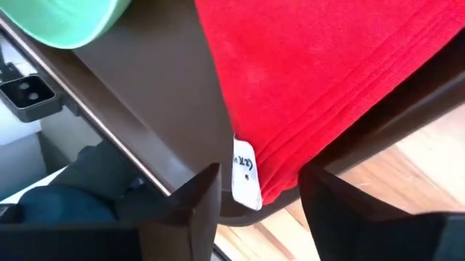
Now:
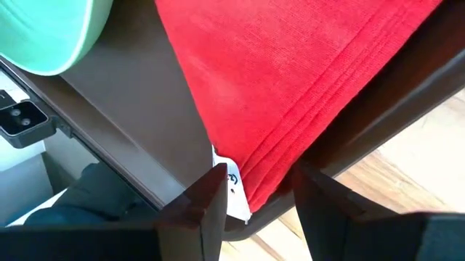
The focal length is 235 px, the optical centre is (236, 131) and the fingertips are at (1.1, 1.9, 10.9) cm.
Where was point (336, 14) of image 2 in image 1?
[380, 7]
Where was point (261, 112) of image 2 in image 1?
[287, 100]
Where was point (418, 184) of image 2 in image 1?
[431, 180]
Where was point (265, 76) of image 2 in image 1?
[298, 65]
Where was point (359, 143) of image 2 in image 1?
[376, 139]
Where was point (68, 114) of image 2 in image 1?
[78, 92]
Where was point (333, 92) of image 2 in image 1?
[366, 85]
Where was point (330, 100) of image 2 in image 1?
[362, 93]
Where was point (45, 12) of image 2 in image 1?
out of view
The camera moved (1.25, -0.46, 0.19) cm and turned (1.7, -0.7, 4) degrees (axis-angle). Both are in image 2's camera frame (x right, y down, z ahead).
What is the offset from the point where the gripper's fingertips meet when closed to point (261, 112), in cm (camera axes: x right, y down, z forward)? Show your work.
In image 1: (287, 100)
Lens distortion: small
Without the rotation = (287, 100) rotated by (-1.7, 0.7, -4) degrees = (288, 103)
Disparity in x = 288 − 261 = 27 px
Pixels from centre = 288 − 236 = 52 px
Depth = (focal length × move right − pixels from centre × move ahead) ÷ disparity = (235 × 1.25 − 52 × 0.19) ÷ 27 = (293.75 − 9.88) ÷ 27 = 283.87 ÷ 27 = 10.5 cm
Right of the camera = (x − centre x) × depth ÷ focal length = (261 − 236) × 10.5 ÷ 235 = 1.1 cm
Down from the camera = (y − centre y) × depth ÷ focal length = (112 − 131) × 10.5 ÷ 235 = -0.8 cm
Offset = (right, down, depth) − fingertips = (1.1, -0.8, 10.5) − (1.1, 1.9, 10.9) = (0.0, -2.7, -0.4) cm
Would the fingertips close on that exact spot? no
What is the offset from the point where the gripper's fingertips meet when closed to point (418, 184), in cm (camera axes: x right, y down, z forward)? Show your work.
In image 1: (431, 180)
Lens distortion: small
Without the rotation = (431, 180) rotated by (-1.7, 0.7, -4) degrees = (440, 174)
Disparity in x = 440 − 418 = 22 px
Pixels from centre = 440 − 236 = 204 px
Depth = (focal length × move right − pixels from centre × move ahead) ÷ disparity = (235 × 1.25 − 204 × 0.19) ÷ 22 = (293.75 − 38.76) ÷ 22 = 254.99 ÷ 22 = 11.6 cm
Right of the camera = (x − centre x) × depth ÷ focal length = (418 − 236) × 11.6 ÷ 235 = 9.0 cm
Down from the camera = (y − centre y) × depth ÷ focal length = (184 − 131) × 11.6 ÷ 235 = 2.6 cm
Offset = (right, down, depth) − fingertips = (9.0, 2.6, 11.6) − (1.1, 1.9, 10.9) = (7.9, 0.7, 0.7) cm
Would the fingertips close on that exact spot? no
